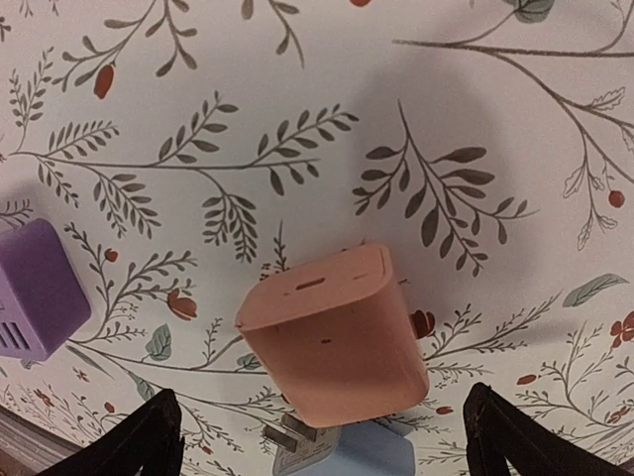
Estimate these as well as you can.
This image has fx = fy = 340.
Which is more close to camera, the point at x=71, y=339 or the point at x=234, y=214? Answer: point at x=234, y=214
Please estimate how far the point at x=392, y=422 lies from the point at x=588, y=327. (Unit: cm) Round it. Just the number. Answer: 9
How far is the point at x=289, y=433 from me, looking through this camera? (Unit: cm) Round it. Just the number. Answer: 13
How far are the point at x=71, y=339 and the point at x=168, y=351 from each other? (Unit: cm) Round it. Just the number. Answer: 6
